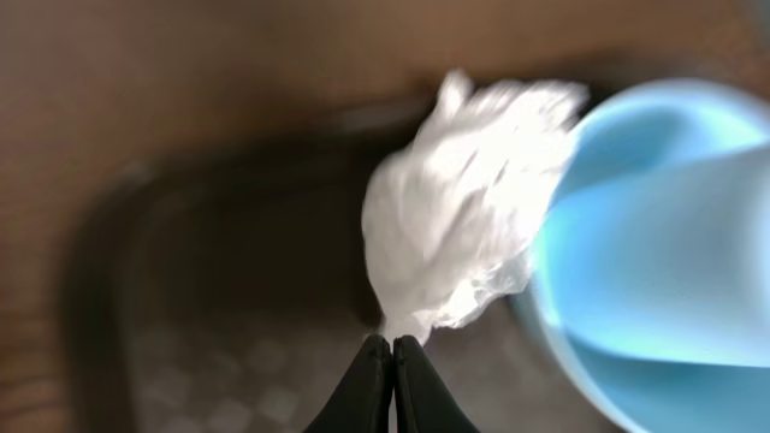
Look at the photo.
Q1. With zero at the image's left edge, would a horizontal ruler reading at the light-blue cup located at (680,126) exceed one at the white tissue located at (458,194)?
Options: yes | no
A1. yes

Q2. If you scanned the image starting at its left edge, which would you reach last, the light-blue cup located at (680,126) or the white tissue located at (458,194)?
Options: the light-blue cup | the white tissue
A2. the light-blue cup

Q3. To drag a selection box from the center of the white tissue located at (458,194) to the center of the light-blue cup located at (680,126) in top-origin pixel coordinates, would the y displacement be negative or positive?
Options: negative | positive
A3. negative

